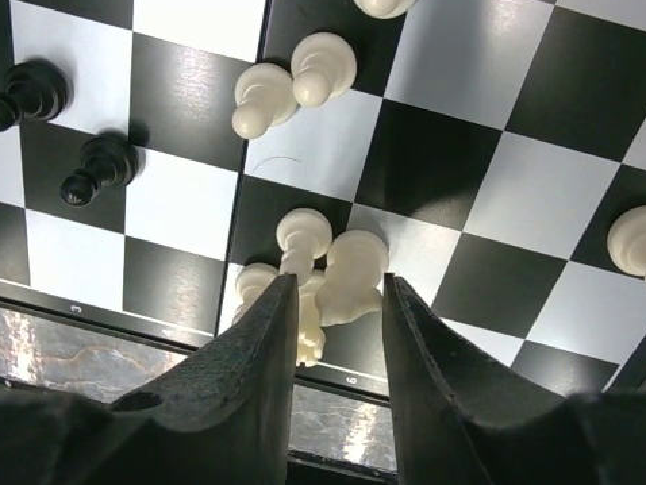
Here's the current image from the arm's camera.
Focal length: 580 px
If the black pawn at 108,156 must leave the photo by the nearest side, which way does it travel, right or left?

Left.

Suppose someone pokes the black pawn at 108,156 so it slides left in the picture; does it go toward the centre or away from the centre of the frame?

Away from the centre.

